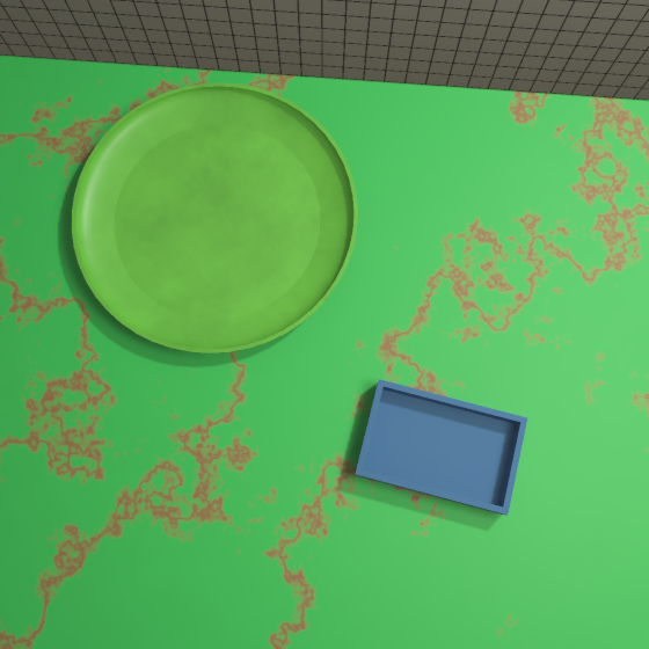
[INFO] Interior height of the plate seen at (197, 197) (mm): 16 mm
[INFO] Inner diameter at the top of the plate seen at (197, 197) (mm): 239 mm
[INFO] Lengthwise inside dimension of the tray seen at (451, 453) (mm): 114 mm
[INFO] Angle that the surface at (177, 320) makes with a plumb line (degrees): 76°
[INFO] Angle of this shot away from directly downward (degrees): 13°
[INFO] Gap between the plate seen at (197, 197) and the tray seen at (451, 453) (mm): 78 mm
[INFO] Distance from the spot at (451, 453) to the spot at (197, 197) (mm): 311 mm
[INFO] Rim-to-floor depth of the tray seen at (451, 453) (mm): 16 mm
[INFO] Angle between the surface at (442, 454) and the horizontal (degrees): 0°
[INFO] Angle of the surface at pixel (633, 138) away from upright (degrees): 90°
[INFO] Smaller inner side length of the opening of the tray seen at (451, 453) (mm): 69 mm
